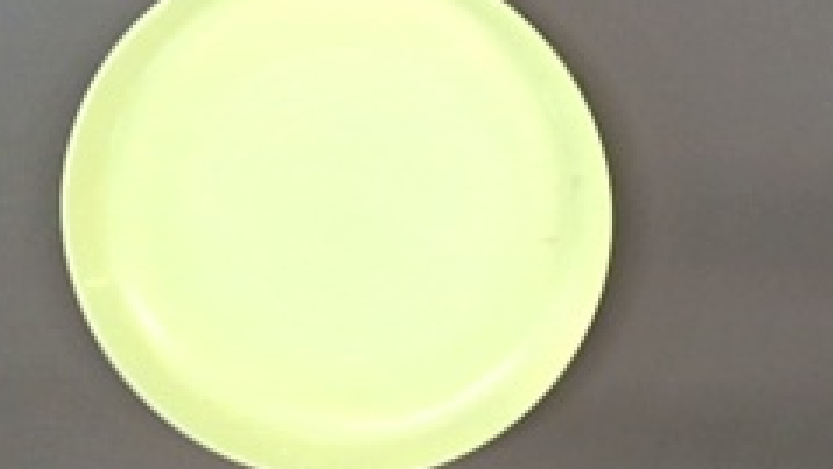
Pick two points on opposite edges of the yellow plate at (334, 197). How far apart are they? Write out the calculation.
True size: about 18.7 cm
Edges: (64, 213), (610, 213)
Apparent size = 610 - 64 = 546 px
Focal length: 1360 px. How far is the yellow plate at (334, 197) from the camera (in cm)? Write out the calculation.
Depth = focal length * true size / apparent size = 1360 * 18.7 / 546 = 46.6 cm
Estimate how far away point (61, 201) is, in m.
0.478
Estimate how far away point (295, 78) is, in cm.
46.3
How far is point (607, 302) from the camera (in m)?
0.476
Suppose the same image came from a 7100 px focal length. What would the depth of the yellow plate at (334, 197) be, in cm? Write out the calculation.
Depth = focal length * true size / apparent size = 7100 * 18.7 / 546 = 243.2 cm
